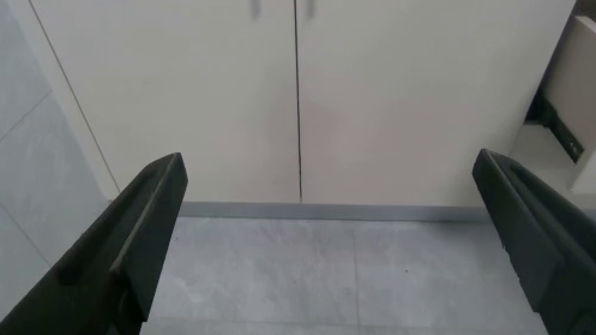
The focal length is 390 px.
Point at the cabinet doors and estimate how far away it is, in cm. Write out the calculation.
Location: (305, 69)
Edges: (299, 83), (537, 83)
Apparent size = 537 - 299 = 238 px
Actual size ≈ 41.2 cm
Depth = focal length * actual size / apparent size = 390 * 41.2 / 238 = 67.5 cm
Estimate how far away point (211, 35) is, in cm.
62.4
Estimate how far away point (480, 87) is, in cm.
67.9
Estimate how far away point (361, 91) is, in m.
0.69
